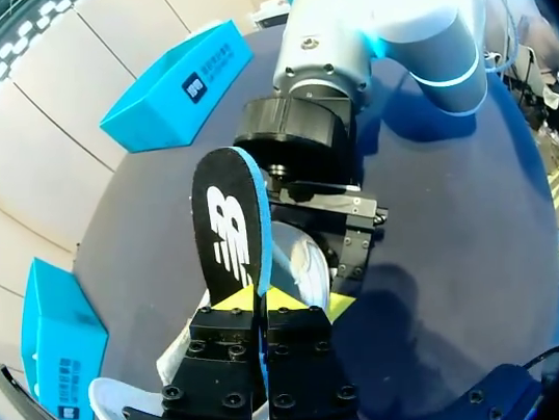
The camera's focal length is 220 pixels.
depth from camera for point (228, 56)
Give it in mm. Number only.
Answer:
439
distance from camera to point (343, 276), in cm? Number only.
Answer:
14.9
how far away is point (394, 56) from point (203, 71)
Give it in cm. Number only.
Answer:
38.8
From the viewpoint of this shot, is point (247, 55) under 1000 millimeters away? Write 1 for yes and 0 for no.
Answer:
1
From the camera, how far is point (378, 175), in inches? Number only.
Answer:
9.2
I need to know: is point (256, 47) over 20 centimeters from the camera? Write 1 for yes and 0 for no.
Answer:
1
